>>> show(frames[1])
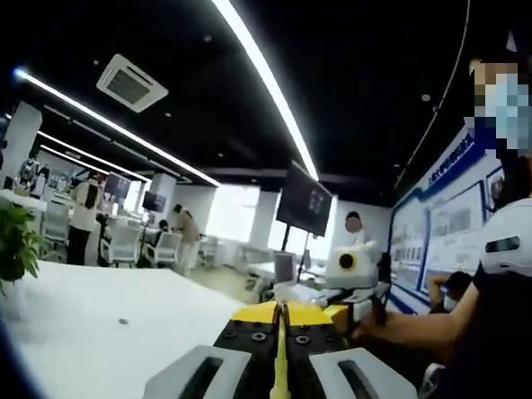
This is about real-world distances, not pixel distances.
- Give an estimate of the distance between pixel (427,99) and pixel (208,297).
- 2.65 m.
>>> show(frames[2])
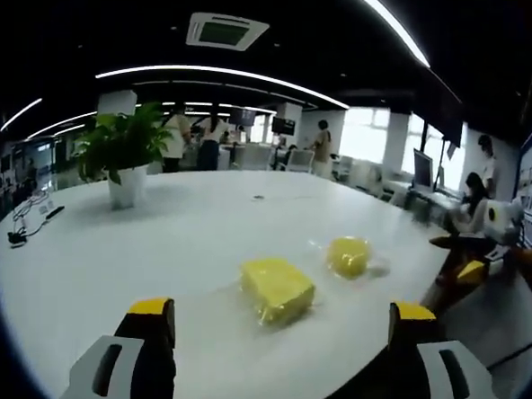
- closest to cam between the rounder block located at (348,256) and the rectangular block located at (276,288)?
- The rectangular block.
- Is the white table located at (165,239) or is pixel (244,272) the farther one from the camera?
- The white table located at (165,239).
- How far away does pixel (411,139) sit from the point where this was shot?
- 3.59 m.
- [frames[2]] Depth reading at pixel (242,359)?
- 0.15 m.
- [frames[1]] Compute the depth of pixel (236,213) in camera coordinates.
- 5.63 m.
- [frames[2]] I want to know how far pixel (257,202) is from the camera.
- 0.65 m.
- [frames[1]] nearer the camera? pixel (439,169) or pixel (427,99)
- Pixel (427,99).
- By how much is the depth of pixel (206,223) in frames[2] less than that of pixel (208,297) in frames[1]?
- 0.50 m.
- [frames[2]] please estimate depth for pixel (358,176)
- 4.75 m.
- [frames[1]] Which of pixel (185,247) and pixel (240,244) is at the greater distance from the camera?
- Pixel (240,244).
